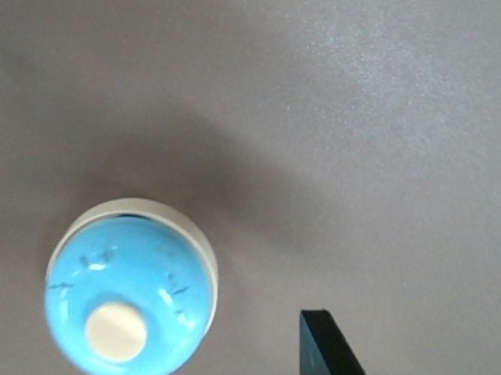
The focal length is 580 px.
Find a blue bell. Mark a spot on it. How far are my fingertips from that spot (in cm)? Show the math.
Where the fingertips would meet: at (129, 321), depth ≈ 16.4 cm
Blue bell: at (131, 296), depth ≈ 18.5 cm
Forward = object depth − fingertip depth = 18.5 − 16.4 = 2.1 cm
Right of the fingertips ≈ -0.1 cm
Down from the fingertips ≈ -0.1 cm
Distance = √(forward² + right² + down²) = √(2.1² + (-0.1)² + (-0.1)²) = 2.1 cm
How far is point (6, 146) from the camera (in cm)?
22.0
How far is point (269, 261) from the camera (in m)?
0.22
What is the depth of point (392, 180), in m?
0.21
